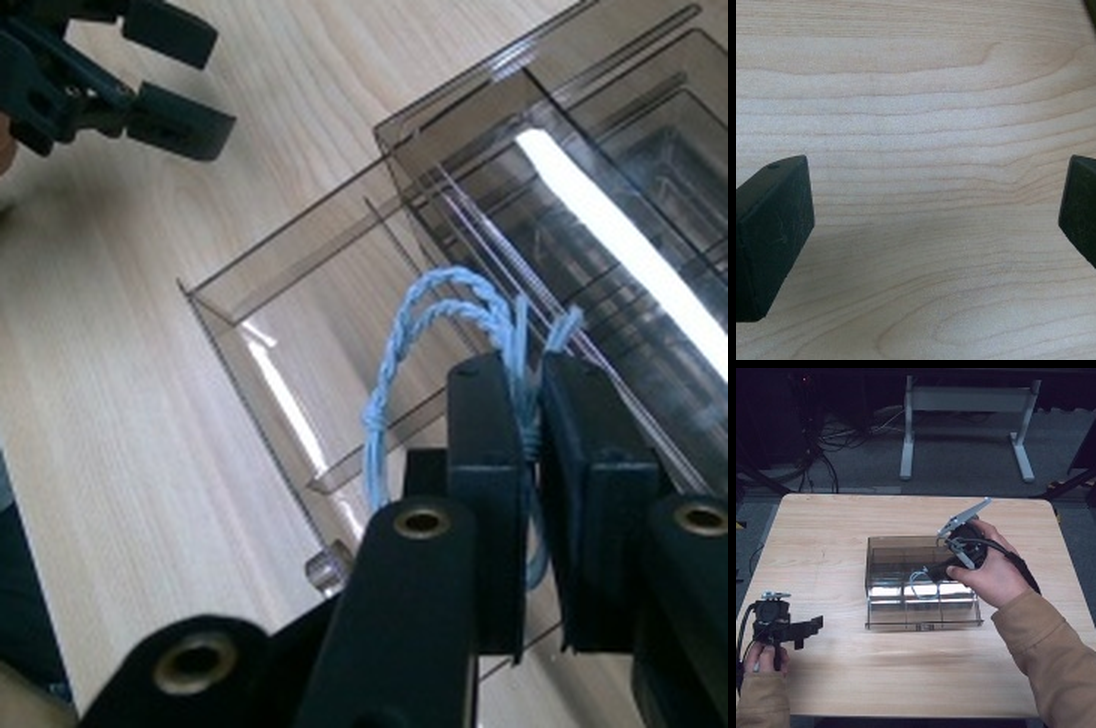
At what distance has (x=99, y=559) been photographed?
31.8cm

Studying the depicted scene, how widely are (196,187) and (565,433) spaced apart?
329 millimetres

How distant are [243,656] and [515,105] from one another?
0.713ft

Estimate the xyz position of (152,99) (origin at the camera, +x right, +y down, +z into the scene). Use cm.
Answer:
(-8.5, -10.9, 29.7)

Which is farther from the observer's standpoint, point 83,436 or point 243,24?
point 243,24

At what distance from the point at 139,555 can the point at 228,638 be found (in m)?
0.271

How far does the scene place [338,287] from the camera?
12.93 inches

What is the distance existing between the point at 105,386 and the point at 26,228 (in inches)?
4.49

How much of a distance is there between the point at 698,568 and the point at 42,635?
0.419m

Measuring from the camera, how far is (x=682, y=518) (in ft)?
0.217

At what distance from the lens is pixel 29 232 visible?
1.300ft

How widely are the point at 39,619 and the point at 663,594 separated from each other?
416 mm

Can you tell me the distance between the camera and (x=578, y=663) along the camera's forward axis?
0.243m

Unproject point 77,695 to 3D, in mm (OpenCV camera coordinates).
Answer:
(-116, 136, 300)

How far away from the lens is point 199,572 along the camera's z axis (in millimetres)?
301

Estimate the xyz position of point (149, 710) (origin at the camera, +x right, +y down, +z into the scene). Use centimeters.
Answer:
(-1.6, 2.6, 5.4)

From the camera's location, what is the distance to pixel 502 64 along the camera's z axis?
0.721 ft

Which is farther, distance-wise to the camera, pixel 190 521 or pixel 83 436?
pixel 83 436

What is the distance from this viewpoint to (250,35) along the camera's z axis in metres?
0.402

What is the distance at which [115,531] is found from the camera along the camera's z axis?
320mm

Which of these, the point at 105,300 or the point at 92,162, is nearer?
the point at 105,300

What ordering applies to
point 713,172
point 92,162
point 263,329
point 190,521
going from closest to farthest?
point 713,172 → point 190,521 → point 263,329 → point 92,162

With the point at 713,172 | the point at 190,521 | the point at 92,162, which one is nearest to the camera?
the point at 713,172
